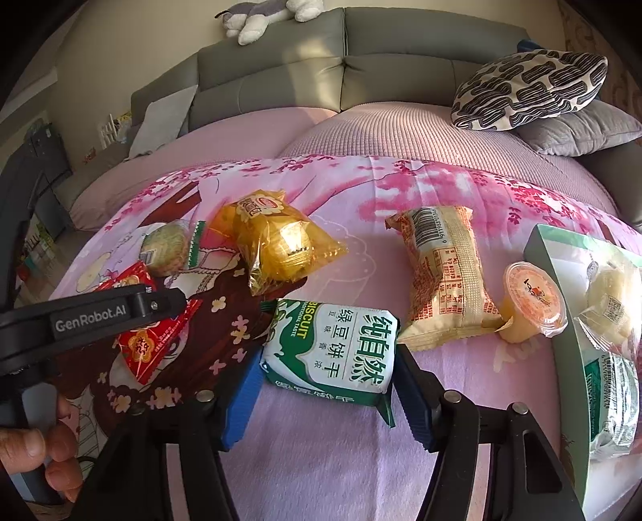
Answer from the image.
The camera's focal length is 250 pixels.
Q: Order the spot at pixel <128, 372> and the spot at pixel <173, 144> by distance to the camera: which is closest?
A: spot at pixel <128, 372>
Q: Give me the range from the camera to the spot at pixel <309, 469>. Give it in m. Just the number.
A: 0.091
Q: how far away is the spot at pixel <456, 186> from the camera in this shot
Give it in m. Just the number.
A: 0.223
